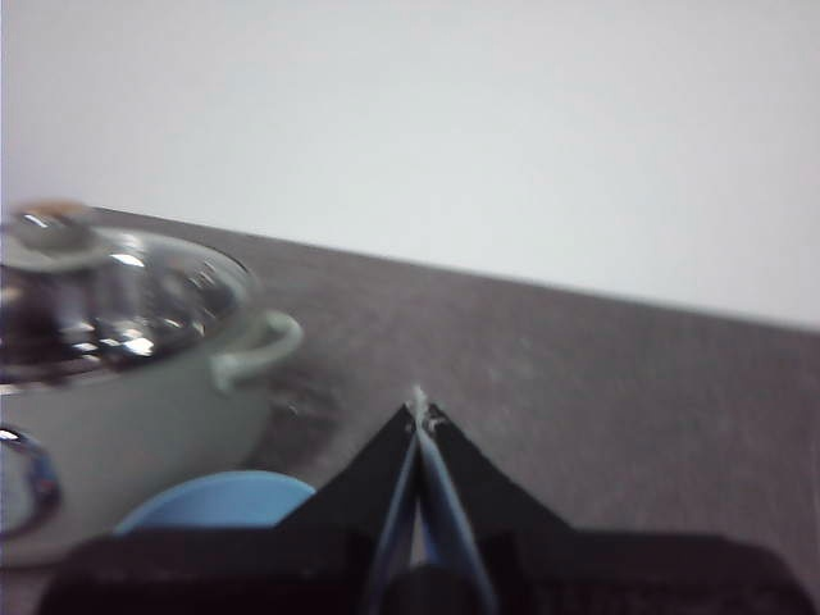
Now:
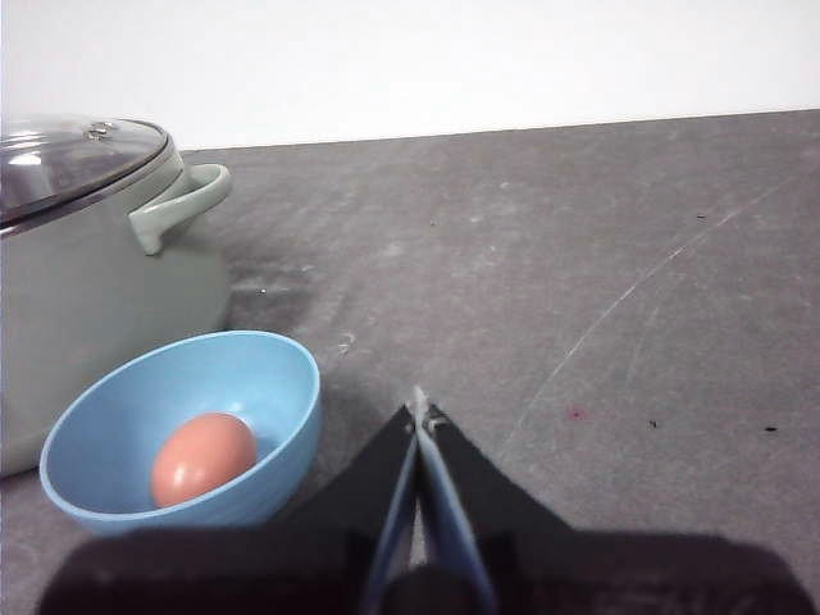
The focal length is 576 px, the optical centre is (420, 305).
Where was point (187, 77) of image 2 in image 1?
[261, 174]
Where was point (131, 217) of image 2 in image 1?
[212, 359]
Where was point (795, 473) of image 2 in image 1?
out of view
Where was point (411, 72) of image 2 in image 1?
[461, 214]
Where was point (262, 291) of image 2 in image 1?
[291, 409]
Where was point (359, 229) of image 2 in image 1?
[388, 361]
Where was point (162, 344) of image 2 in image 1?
[206, 467]
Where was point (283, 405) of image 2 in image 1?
hidden
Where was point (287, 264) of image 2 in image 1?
[318, 383]
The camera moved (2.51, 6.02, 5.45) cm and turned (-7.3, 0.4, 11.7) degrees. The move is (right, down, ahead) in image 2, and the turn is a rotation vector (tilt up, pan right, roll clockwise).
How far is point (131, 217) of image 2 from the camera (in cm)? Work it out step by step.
In image 1: (212, 359)
Lens distortion: small
Without the rotation = (212, 359) rotated by (7.3, -0.4, -11.7) degrees = (217, 327)
Parallax in y = 327 − 217 = 110 px
Pixels from centre = 327 − 305 = 22 px
Depth = (focal length × move down − pixels from centre × move ahead) / parallax = (576 × 6.02 − 22 × 5.45) / 110 = (3467.52 − 119.9) / 110 = 3347.62 / 110 = 30.4 cm
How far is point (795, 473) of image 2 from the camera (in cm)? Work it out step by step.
In image 1: out of view, so can't triangulate
Estimated depth ≈ 25.7 cm
